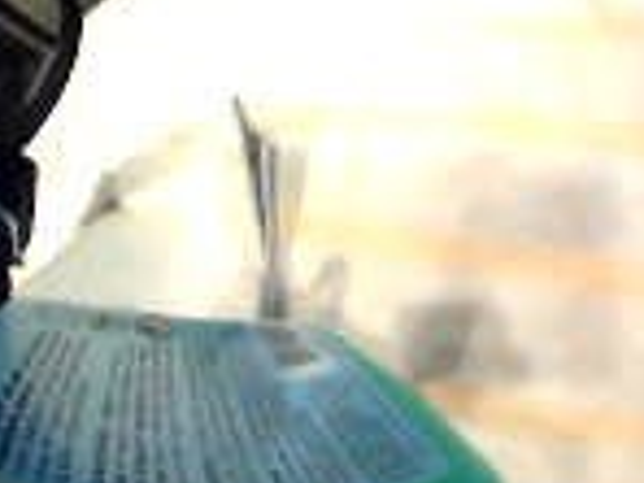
**Question:** Estimate how far from the lens the surface at (x=580, y=271) is.
**Answer:** 4.9 inches

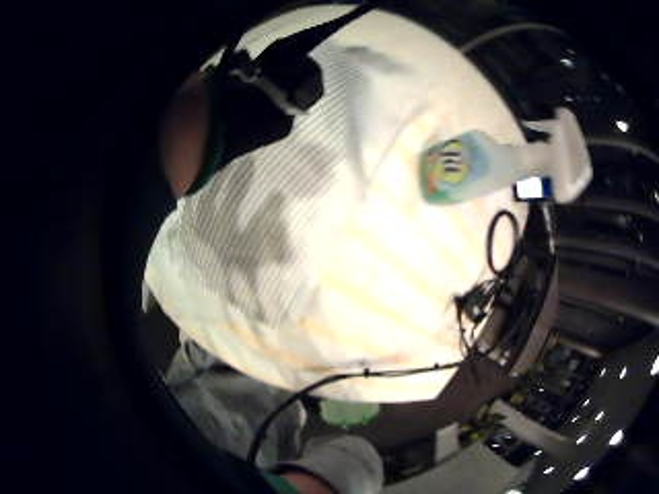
**Question:** Estimate how far from the lens the surface at (x=472, y=272) is.
**Answer:** 11.8 inches

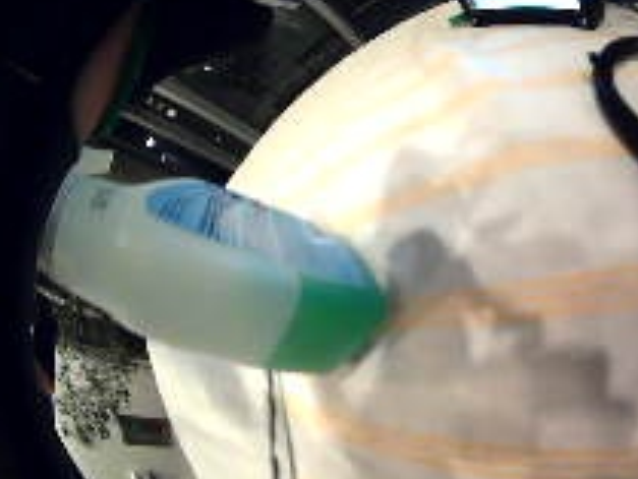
**Question:** Estimate how far from the lens the surface at (x=541, y=410) is.
**Answer:** 1.9 inches

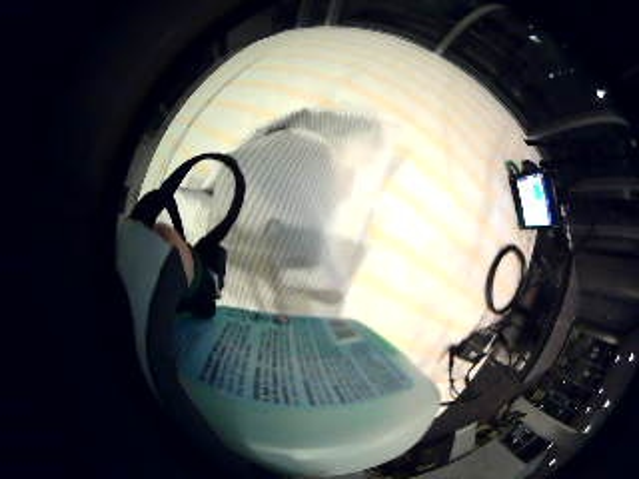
**Question:** Estimate how far from the lens the surface at (x=346, y=234) is.
**Answer:** 7.6 inches

